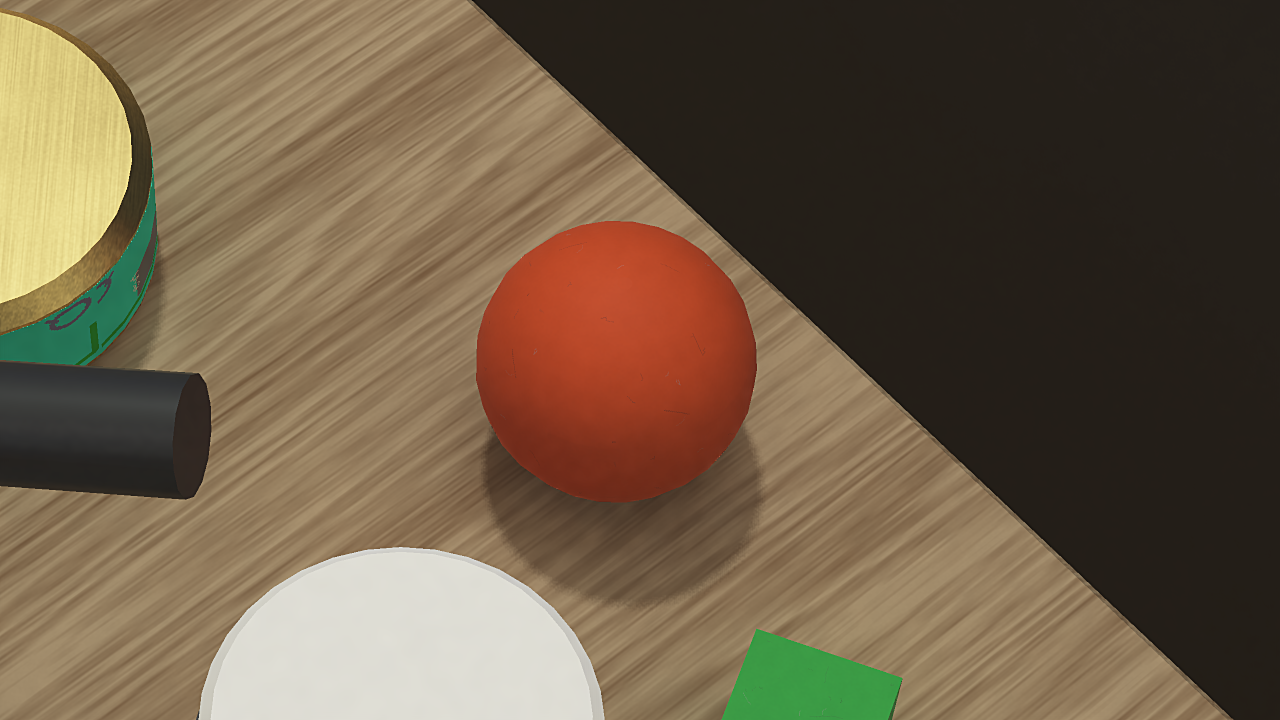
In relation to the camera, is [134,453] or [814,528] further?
[814,528]

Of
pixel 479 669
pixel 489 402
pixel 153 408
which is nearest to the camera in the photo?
pixel 479 669

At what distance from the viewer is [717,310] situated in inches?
30.24

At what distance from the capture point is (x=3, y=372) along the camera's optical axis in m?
0.669

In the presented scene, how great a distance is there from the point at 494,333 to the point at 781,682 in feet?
0.298

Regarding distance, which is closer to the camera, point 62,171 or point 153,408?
point 153,408

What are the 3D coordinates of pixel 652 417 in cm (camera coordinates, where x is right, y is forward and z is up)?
(0.2, 76.0, -1.1)

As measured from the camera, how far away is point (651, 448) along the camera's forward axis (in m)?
0.764

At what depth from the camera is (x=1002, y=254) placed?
1009 millimetres

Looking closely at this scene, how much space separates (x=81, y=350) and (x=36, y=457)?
13.7cm

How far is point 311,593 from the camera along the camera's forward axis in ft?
2.003

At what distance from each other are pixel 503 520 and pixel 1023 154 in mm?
232

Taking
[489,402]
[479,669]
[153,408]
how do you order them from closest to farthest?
[479,669] < [153,408] < [489,402]

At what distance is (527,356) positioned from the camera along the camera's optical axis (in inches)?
30.04

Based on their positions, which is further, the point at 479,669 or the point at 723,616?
the point at 723,616

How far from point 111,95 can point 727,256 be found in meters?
0.136

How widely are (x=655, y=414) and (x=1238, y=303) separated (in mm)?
226

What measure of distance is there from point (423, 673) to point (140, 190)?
8.65 inches

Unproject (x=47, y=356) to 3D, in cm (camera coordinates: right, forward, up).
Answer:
(-12.1, 79.2, 0.1)

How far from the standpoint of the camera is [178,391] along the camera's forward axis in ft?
2.169

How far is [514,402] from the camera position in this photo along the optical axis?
767mm

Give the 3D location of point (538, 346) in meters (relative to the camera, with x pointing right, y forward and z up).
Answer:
(-0.020, 0.761, 0.003)

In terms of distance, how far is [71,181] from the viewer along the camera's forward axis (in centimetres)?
79.3
